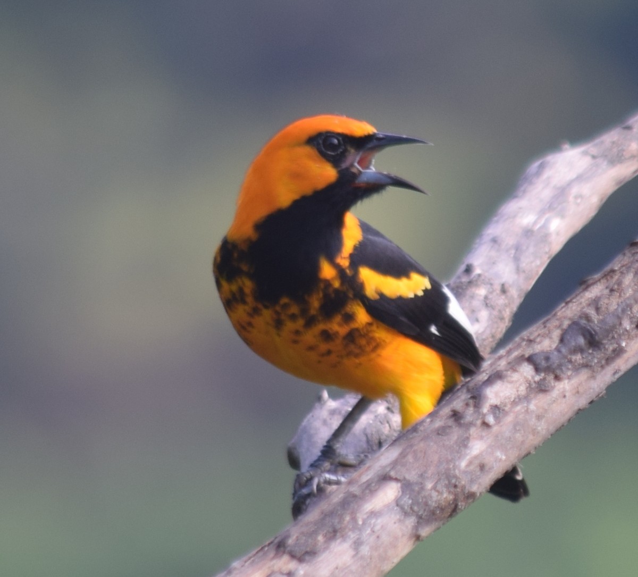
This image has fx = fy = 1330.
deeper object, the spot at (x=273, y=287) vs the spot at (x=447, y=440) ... the spot at (x=273, y=287)
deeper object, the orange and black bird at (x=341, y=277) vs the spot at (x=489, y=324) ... the spot at (x=489, y=324)
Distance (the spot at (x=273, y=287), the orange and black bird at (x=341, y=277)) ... 2.4 cm
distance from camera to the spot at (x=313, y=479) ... 50.0 cm
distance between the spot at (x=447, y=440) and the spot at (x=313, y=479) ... 10.7 cm
